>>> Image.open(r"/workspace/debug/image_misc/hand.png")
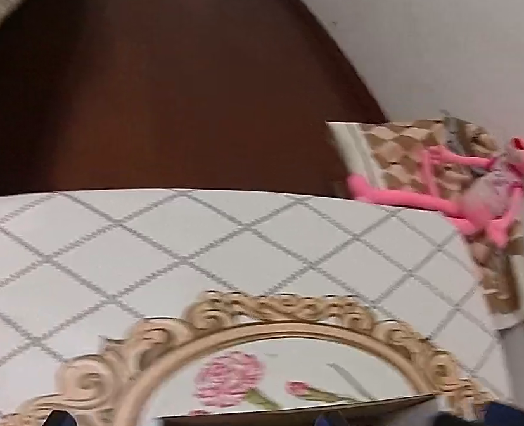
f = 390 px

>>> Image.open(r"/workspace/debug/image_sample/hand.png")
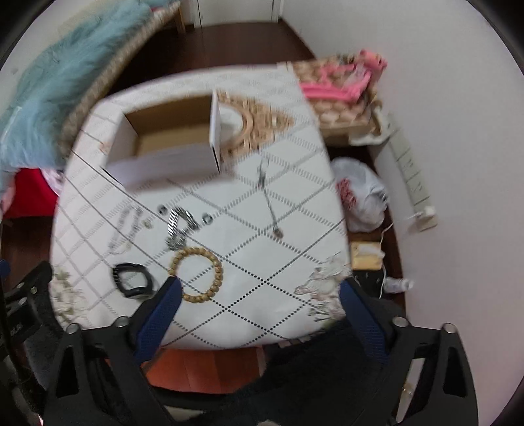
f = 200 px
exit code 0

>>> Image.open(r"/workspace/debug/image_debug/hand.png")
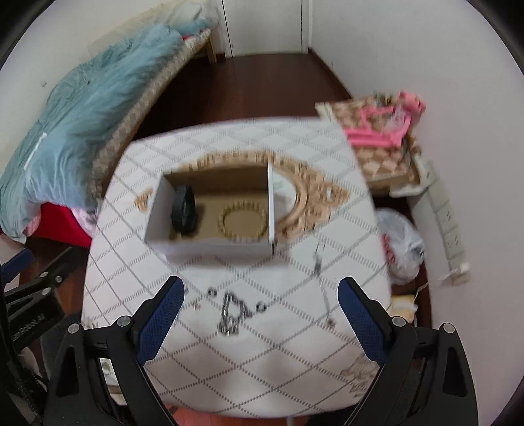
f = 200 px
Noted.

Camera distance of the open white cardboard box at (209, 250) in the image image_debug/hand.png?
about 270 mm
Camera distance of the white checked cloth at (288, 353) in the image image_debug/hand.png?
about 233 mm
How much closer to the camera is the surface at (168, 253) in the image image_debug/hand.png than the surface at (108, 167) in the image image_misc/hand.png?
624 mm
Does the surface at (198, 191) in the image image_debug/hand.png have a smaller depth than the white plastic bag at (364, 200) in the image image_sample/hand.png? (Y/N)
Y
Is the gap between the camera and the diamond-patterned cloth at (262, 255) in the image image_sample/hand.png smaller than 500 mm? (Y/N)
Y
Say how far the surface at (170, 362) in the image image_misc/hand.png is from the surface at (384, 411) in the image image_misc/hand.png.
about 153 mm
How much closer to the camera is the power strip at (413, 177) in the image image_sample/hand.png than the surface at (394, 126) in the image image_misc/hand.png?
359 mm
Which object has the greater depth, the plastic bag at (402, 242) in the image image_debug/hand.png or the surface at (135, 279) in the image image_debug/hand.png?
the plastic bag at (402, 242) in the image image_debug/hand.png
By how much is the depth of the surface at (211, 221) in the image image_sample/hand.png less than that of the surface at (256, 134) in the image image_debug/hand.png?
129 mm
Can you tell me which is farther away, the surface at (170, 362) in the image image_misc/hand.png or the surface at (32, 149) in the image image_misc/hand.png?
the surface at (32, 149) in the image image_misc/hand.png
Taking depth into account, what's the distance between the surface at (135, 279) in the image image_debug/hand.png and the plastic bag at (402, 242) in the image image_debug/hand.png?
about 736 mm
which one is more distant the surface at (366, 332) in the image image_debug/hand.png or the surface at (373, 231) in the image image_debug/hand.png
the surface at (373, 231) in the image image_debug/hand.png
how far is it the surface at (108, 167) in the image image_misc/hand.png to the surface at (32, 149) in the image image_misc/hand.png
about 227 mm
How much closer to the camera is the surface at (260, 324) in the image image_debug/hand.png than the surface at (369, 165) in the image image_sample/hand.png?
512 mm
